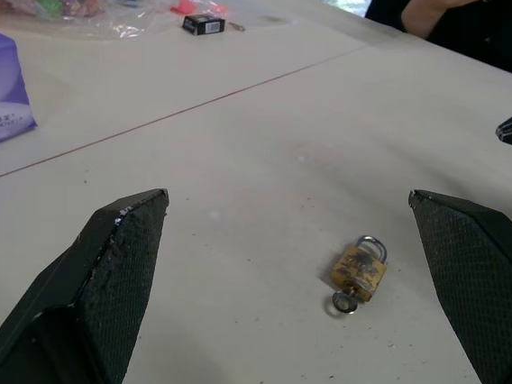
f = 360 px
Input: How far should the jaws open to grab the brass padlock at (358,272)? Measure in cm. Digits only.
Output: 2.3
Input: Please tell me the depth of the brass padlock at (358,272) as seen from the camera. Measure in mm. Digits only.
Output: 184
